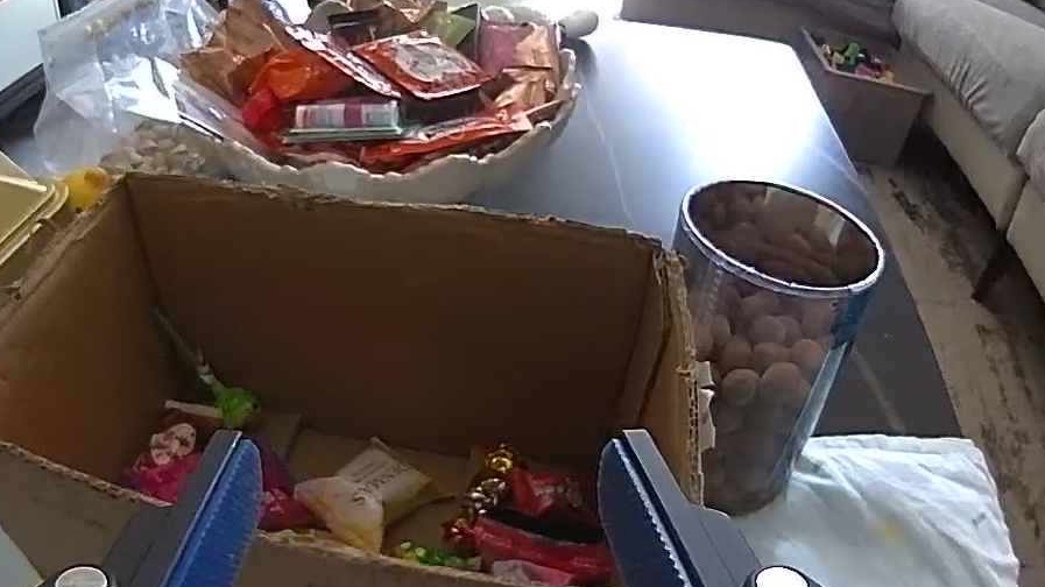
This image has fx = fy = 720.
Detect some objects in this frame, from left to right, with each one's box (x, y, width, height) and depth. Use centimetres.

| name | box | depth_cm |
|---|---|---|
| snack packet | [294, 441, 141, 113] | 29.9 |
| snack packet | [355, 31, 135, 69] | 49.3 |
| snack packet | [362, 112, 170, 58] | 42.1 |
| snack packet | [472, 516, 143, 69] | 25.2 |
| snack packet | [476, 19, 84, 57] | 50.8 |
| snack packet | [503, 464, 97, 62] | 31.2 |
| clear plastic jar | [673, 182, 212, 332] | 25.2 |

